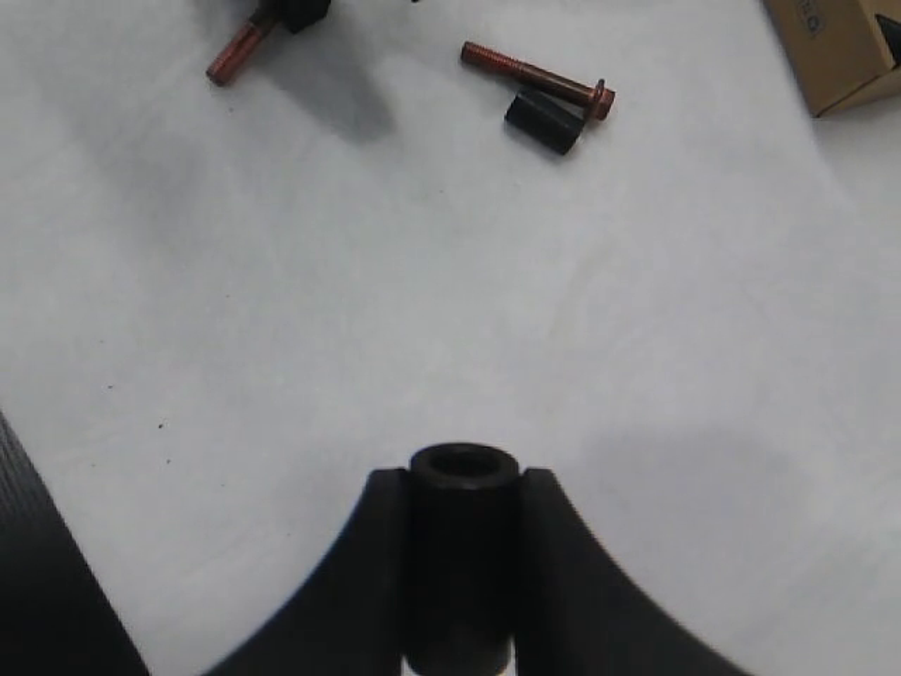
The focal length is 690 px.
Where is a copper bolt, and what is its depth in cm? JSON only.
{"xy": [596, 99], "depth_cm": 31.0}
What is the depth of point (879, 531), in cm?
32.2
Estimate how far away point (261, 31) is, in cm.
30.2
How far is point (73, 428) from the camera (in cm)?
27.0
